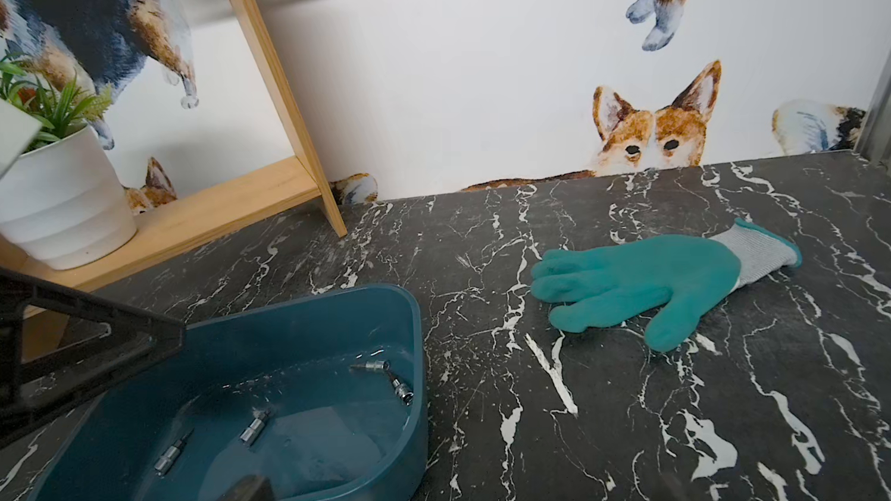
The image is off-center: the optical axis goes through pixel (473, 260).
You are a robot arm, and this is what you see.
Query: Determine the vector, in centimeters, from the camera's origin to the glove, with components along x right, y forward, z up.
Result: (18.4, 34.3, -0.5)
